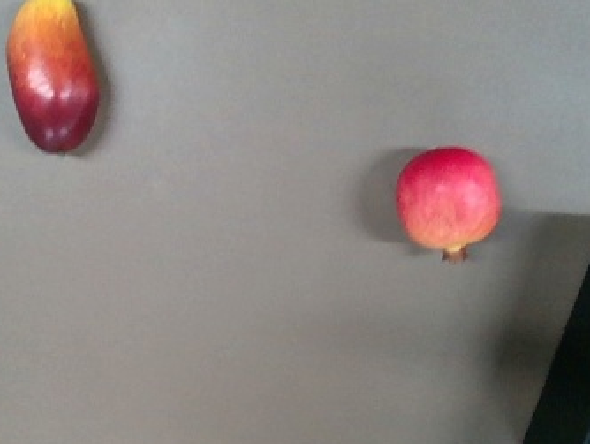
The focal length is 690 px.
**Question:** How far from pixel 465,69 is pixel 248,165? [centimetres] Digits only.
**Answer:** 18.6

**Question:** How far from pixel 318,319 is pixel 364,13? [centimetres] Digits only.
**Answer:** 25.1

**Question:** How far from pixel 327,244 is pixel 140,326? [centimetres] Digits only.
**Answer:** 17.8

